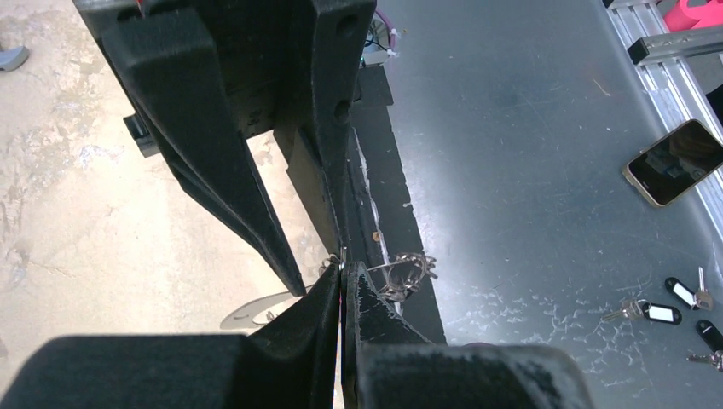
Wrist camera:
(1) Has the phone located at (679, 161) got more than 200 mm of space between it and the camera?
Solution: yes
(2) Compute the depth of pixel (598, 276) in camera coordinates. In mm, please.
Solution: 456 mm
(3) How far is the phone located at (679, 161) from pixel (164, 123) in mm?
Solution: 628 mm
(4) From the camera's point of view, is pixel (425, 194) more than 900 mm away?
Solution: no
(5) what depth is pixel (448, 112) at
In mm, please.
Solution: 510 mm
